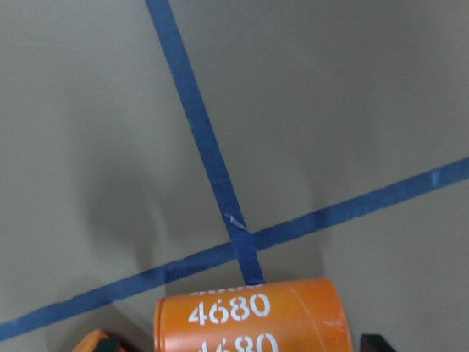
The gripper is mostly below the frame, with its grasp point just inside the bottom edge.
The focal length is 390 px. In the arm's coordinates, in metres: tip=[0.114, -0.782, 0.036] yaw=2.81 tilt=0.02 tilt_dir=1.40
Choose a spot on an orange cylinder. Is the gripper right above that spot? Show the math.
Orange cylinder: at (273, 338)
Going straight down, the gripper lands at: (236, 345)
Offset right in the image: about 0.015 m
Offset up in the image: about 0.003 m
Image right, in the arm's axes = (cos(yaw), sin(yaw)) = (cos(2.81), sin(2.81)) = (-0.946, 0.326)
Image up, in the arm's axes = (-sin(yaw), cos(yaw)) = (-0.326, -0.946)
Move = offset right * image right + offset up * image up = 0.015 * (-0.946, 0.326) + 0.003 * (-0.326, -0.946) = (-0.015, 0.002) m
Goal = tip + move = (0.114, -0.782) + (-0.015, 0.002) = (0.099, -0.780) m
Distance to move = sqrt((-0.015)^2 + 0.002^2) = 0.015 m
Lined up (within 0.02 m)? 0.015 < 0.02, so yes
